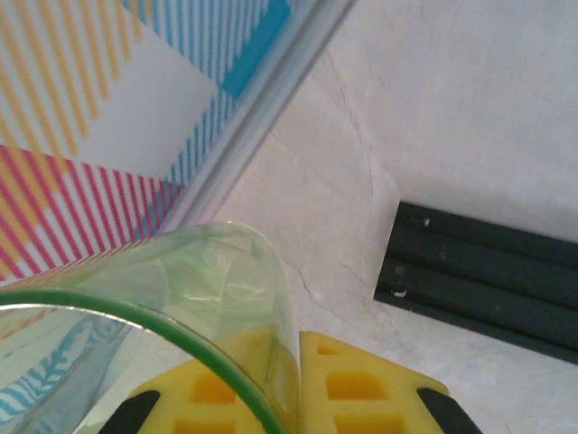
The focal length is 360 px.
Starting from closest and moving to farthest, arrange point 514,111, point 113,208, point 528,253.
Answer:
point 528,253, point 514,111, point 113,208

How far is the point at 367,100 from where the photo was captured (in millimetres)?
229

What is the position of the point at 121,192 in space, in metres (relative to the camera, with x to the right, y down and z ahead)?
(-0.117, -0.019, 0.254)

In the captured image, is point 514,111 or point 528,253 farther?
point 514,111

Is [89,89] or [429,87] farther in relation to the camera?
[429,87]

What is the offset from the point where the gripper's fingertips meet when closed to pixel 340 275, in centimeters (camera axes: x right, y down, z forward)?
(3.6, 0.2, 13.7)

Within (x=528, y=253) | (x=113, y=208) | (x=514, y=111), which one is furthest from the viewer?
(x=113, y=208)

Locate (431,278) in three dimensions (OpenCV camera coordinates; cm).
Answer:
(8.2, 3.3, 19.7)

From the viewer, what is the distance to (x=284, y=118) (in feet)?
0.806

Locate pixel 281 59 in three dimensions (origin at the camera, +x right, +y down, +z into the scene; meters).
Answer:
(-0.002, -0.130, 0.288)

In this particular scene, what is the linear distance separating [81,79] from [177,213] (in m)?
0.150

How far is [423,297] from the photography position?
19.9 cm

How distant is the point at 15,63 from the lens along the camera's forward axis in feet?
0.497

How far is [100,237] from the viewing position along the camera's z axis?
0.264 metres

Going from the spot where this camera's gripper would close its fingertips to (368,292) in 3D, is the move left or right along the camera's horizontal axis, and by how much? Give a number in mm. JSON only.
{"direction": "right", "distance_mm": 52}

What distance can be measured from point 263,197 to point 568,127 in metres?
0.184

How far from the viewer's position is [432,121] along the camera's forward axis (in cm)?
21.7

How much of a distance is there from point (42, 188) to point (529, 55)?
288 millimetres

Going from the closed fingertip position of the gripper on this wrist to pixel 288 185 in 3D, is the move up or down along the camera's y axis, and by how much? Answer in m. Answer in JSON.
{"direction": "up", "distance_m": 0.057}

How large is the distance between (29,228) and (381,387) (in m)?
0.220

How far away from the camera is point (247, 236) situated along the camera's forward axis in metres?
0.250

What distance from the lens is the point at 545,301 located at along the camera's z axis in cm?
18.0

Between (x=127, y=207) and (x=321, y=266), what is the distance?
6.03 inches

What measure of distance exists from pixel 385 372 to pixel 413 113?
0.190 m

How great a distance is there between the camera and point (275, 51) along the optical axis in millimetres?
292

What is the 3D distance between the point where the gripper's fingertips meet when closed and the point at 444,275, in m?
0.134

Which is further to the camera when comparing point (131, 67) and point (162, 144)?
point (162, 144)
